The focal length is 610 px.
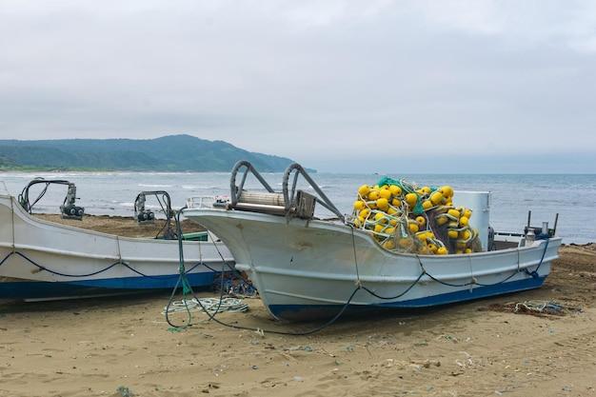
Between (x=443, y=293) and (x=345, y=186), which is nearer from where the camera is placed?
(x=443, y=293)

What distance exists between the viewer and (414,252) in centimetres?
867

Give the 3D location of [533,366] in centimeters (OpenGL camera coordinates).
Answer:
(258, -184, -665)

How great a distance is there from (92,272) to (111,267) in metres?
0.34

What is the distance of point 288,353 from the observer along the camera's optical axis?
6852mm

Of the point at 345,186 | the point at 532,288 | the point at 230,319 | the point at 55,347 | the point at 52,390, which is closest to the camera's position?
the point at 52,390

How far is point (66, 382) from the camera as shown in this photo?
5816 mm

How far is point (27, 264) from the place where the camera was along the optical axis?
8.87 metres

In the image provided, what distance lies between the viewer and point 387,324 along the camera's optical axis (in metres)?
8.35

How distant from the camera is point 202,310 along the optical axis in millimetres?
9297

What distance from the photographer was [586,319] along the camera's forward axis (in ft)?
29.5

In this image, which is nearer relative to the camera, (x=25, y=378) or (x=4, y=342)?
(x=25, y=378)

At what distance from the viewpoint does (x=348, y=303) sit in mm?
7914

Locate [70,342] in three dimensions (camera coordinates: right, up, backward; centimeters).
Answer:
(-282, -179, -755)

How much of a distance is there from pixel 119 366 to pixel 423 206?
5.37 meters

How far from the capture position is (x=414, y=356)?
684 cm

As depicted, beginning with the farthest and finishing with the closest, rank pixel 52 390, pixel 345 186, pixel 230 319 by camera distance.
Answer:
pixel 345 186, pixel 230 319, pixel 52 390

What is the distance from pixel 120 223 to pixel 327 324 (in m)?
16.2

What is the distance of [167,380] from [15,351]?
2236mm

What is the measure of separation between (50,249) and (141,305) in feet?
5.92

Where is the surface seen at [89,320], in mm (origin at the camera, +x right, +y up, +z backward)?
(-3063, -1786, -8898)

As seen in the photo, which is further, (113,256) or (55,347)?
(113,256)

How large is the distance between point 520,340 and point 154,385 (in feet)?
15.1
